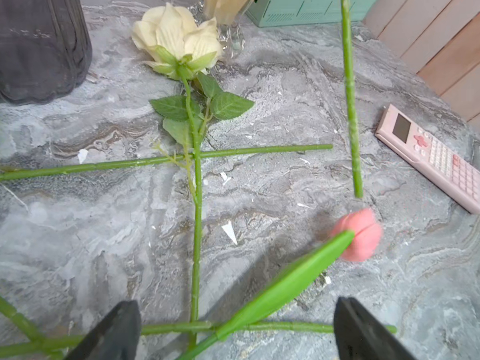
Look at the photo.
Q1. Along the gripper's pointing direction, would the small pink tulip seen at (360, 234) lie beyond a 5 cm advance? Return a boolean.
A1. True

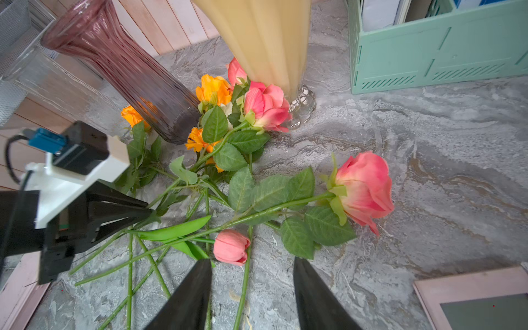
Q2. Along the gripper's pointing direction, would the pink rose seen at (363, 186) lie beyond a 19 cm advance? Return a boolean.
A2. False

